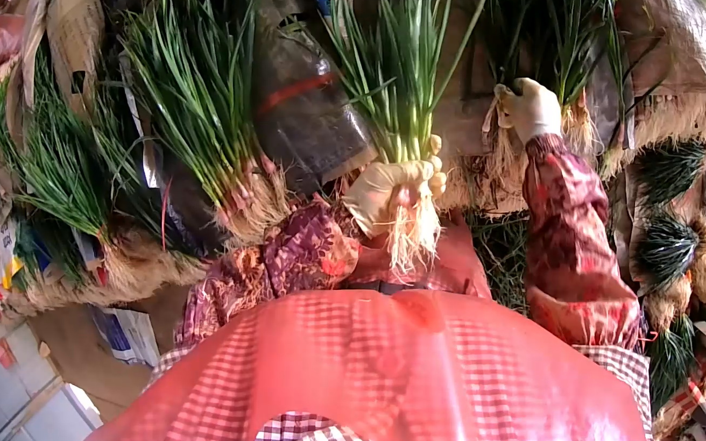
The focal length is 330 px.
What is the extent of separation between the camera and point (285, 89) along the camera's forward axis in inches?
19.44

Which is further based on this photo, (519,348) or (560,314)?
(560,314)

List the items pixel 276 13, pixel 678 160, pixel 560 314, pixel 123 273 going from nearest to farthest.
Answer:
pixel 560 314 → pixel 276 13 → pixel 123 273 → pixel 678 160

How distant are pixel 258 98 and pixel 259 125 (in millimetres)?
46

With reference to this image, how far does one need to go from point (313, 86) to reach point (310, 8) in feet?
0.482

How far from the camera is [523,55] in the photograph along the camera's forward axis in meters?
0.419

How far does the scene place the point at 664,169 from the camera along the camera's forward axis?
973 millimetres

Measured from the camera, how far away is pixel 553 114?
37.2cm

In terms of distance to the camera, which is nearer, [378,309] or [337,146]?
[378,309]

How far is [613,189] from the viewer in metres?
1.122

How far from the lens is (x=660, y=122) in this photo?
39.6 cm

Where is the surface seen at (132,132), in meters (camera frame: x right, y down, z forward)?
(-0.464, -0.165, 0.554)

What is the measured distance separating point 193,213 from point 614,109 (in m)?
0.778

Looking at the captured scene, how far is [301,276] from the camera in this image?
0.357 metres

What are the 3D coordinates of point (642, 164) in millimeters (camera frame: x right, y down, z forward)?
(1250, -221, 1010)

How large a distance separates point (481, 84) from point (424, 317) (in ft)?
1.283

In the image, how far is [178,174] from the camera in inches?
22.48

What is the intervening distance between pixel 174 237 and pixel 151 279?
0.406m

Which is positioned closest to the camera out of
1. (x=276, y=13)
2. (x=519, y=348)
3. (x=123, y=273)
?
(x=519, y=348)

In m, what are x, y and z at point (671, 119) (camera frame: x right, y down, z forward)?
(0.608, -0.183, 0.387)

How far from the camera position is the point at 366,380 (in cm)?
19.1

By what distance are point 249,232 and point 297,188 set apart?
0.387 ft
